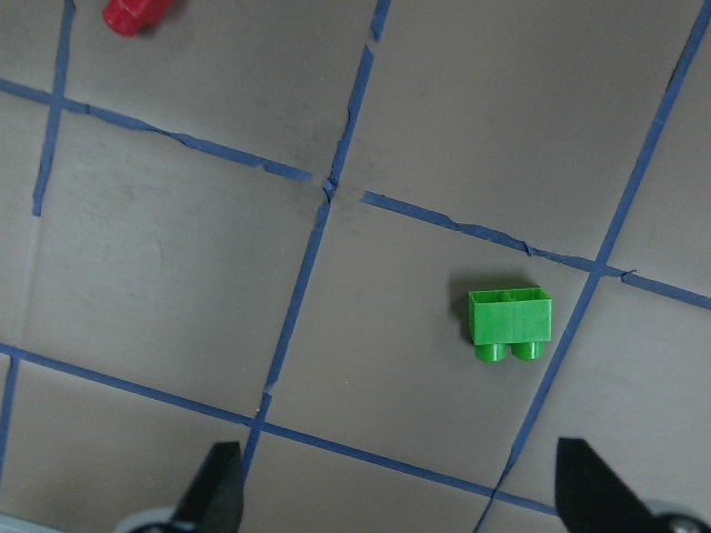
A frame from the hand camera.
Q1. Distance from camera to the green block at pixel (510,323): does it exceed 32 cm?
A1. Yes

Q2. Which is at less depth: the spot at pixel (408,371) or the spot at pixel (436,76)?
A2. The spot at pixel (436,76)

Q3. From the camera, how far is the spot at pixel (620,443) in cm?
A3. About 48 cm

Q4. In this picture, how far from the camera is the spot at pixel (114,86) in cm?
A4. About 42 cm

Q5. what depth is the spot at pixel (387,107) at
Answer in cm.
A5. About 42 cm

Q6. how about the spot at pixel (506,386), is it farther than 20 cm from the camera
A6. Yes

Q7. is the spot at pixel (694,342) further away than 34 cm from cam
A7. Yes

